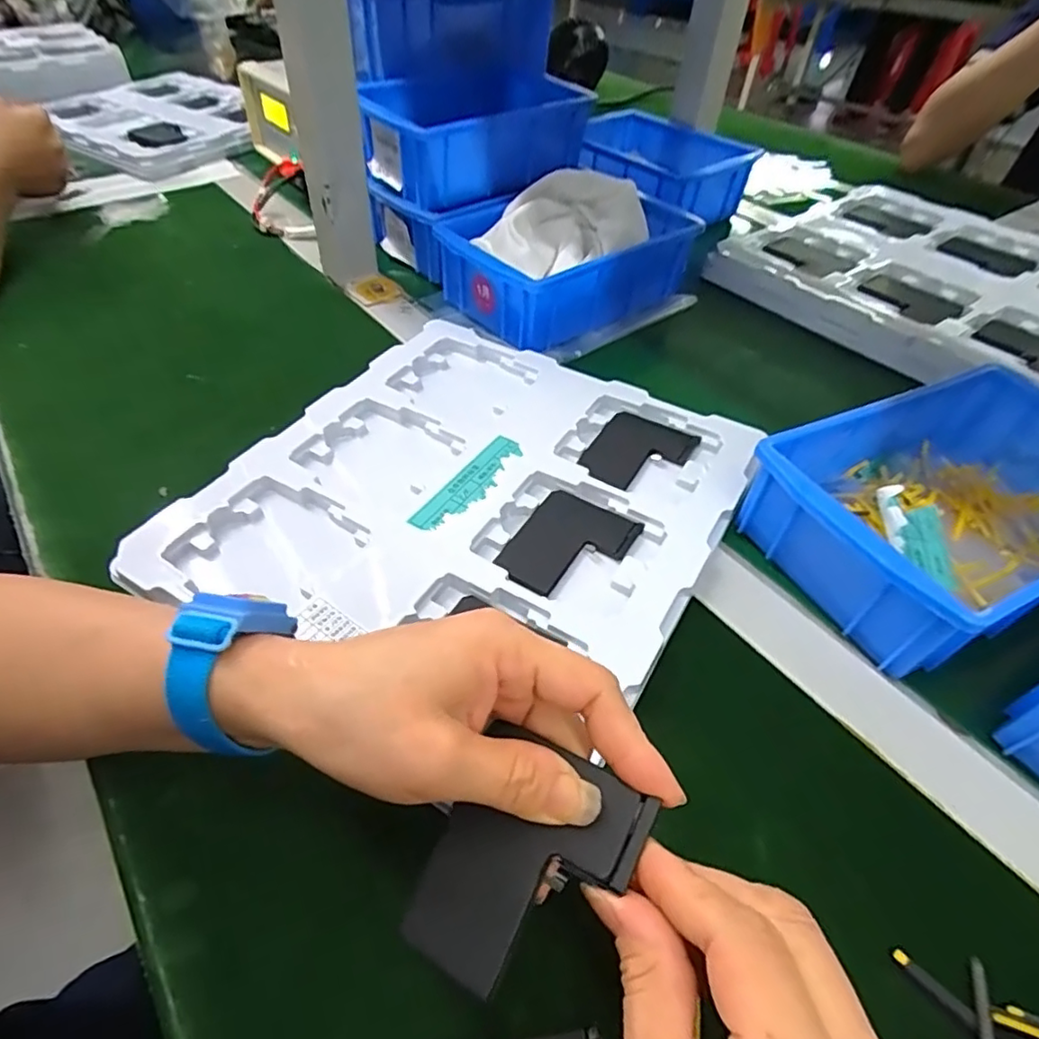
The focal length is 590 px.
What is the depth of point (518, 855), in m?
0.184
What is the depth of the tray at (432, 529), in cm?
37.3
